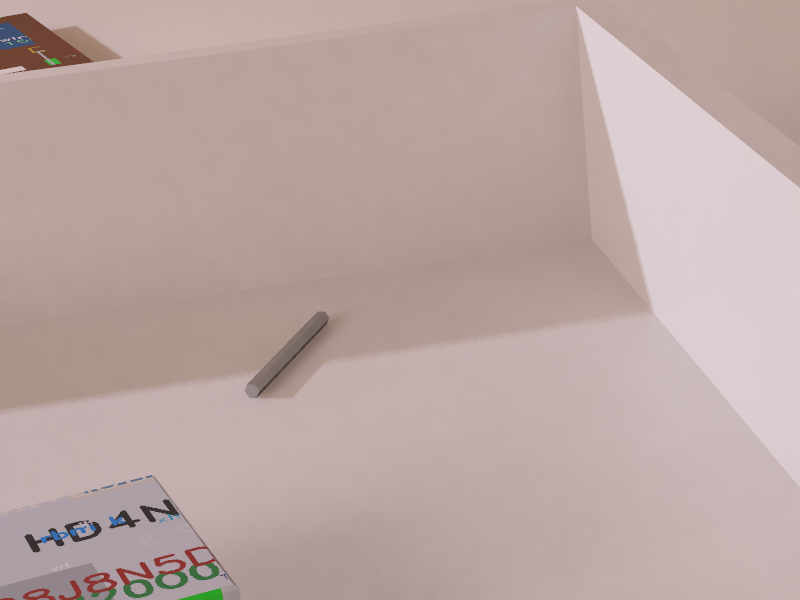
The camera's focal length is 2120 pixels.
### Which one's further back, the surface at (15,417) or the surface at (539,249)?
the surface at (539,249)

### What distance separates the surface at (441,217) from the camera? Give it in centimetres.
63.4 cm

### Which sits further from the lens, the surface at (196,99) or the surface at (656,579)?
the surface at (196,99)

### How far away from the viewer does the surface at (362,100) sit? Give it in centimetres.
61.8 cm

